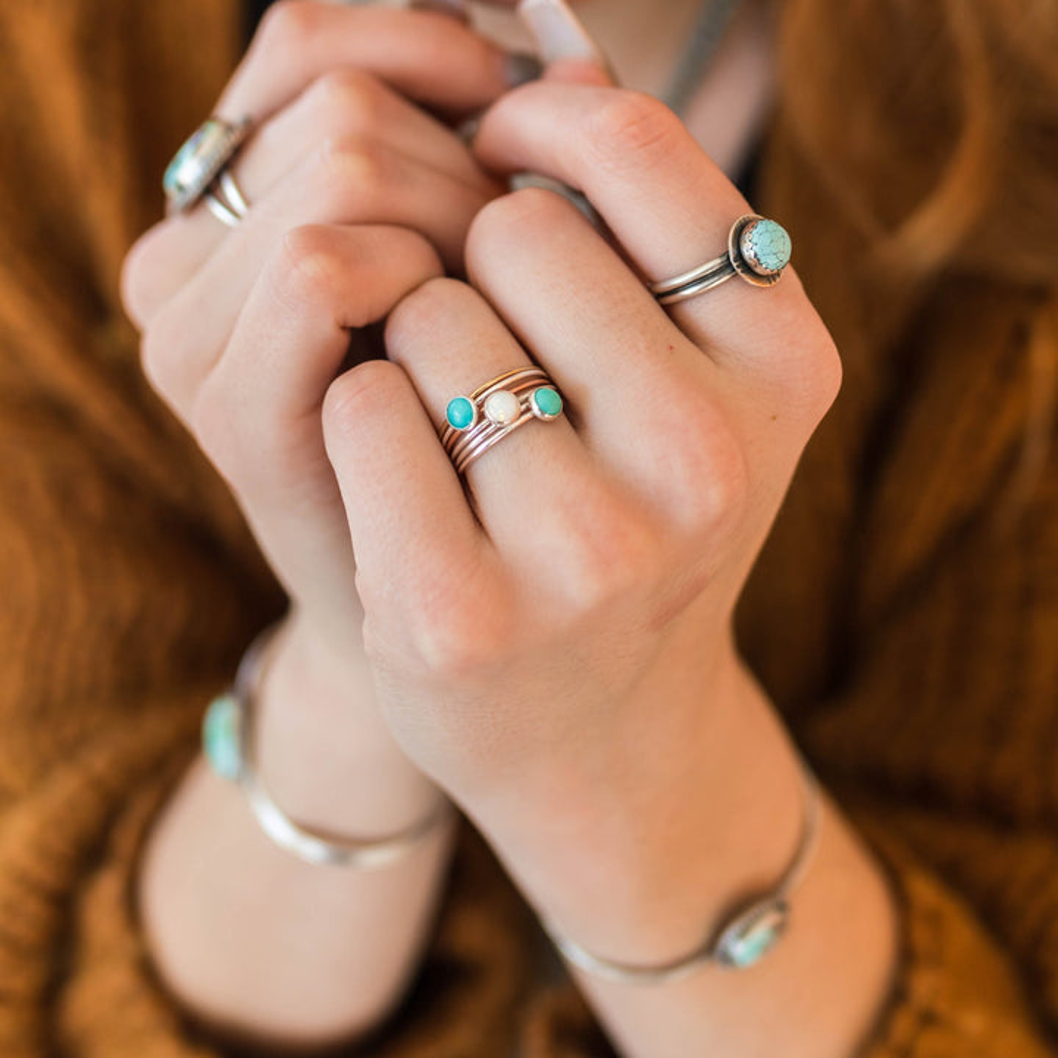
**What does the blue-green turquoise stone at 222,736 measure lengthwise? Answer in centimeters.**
Approx. 1.5 cm.

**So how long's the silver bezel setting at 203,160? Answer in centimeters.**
Approx. 1.7 cm.

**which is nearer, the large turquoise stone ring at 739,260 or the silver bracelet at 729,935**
The large turquoise stone ring.

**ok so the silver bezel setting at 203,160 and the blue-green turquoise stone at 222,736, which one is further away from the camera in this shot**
The blue-green turquoise stone.

